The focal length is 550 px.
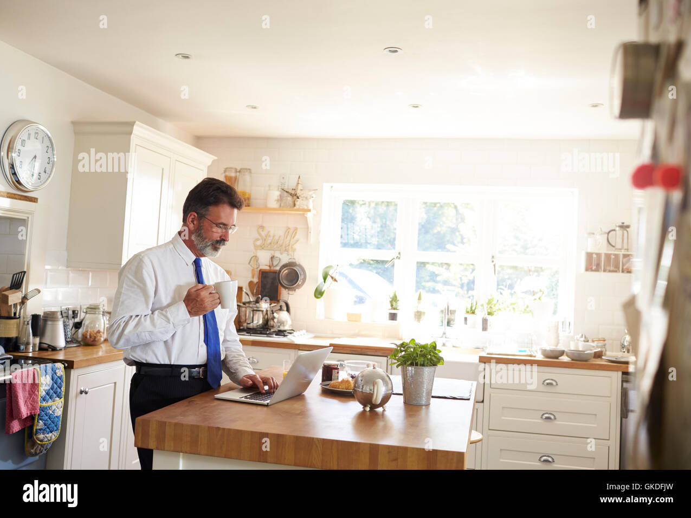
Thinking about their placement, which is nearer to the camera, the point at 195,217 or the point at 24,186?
the point at 195,217

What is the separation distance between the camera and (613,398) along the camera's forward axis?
3767mm

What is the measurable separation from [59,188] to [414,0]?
99.9 inches

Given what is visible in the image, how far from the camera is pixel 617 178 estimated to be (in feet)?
14.5

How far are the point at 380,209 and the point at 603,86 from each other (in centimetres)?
221

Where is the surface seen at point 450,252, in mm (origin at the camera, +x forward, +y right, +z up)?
(4851, 920, 54)

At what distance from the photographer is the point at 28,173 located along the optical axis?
324 centimetres

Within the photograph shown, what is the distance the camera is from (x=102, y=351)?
3362 millimetres

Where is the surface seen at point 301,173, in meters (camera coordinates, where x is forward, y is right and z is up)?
(4.95, -0.40, 0.76)

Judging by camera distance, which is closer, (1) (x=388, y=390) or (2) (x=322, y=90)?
(1) (x=388, y=390)

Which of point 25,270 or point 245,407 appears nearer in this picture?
point 245,407

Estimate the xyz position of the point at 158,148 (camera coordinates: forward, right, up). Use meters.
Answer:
(3.94, -1.32, 0.79)

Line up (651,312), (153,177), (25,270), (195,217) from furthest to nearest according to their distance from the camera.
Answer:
(153,177) > (25,270) > (195,217) > (651,312)

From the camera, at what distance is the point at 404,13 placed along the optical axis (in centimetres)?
249

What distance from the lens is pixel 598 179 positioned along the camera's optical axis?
14.6 feet

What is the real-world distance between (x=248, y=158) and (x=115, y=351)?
2307 millimetres

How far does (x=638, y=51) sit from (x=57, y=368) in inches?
123

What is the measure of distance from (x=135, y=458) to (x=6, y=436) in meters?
1.09

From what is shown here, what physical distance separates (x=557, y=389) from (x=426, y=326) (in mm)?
1225

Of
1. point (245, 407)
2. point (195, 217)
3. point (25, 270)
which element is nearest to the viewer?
point (245, 407)

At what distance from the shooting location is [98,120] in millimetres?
3812

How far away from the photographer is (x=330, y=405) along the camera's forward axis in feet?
6.16

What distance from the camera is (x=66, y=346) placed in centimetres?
338
